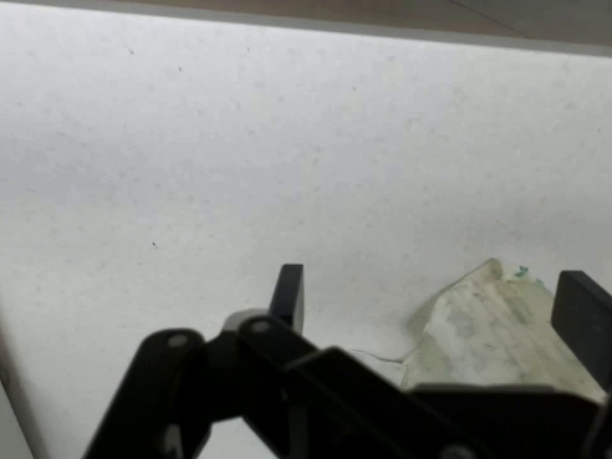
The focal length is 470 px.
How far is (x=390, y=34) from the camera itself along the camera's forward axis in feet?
0.73

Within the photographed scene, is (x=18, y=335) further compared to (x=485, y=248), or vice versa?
(x=18, y=335)

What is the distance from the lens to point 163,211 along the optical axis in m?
0.28

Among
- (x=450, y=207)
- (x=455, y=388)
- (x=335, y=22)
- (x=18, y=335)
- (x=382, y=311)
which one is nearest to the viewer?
(x=455, y=388)

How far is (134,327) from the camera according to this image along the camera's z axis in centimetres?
33.6

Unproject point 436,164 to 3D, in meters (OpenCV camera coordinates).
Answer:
(0.071, -0.035, 0.249)

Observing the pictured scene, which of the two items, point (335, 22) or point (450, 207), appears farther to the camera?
point (450, 207)

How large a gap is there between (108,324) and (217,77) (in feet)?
0.64

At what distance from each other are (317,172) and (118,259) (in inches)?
5.56

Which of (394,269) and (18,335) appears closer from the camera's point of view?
(394,269)

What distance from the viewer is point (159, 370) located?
0.10 m

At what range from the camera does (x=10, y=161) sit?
278 millimetres

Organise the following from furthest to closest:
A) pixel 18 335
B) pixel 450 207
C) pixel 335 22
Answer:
pixel 18 335 > pixel 450 207 > pixel 335 22

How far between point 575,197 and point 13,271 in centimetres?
34.8

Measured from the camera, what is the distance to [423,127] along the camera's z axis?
239 millimetres

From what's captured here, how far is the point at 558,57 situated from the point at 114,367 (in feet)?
1.15

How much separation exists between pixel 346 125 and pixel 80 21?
137 mm

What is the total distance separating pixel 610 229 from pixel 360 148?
0.500 ft

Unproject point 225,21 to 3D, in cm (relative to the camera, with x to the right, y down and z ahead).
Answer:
(-3.8, -9.9, 22.7)

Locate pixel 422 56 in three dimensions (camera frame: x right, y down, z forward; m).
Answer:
(0.056, -0.083, 0.222)

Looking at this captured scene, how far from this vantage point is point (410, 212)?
266 millimetres

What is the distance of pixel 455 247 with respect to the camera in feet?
0.90

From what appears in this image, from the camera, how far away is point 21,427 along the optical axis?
40.9 centimetres
